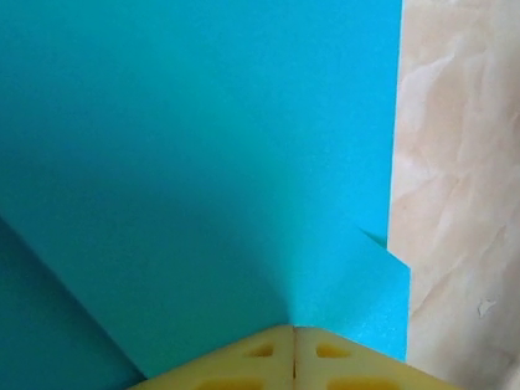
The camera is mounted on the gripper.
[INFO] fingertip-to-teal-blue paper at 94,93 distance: 6 cm
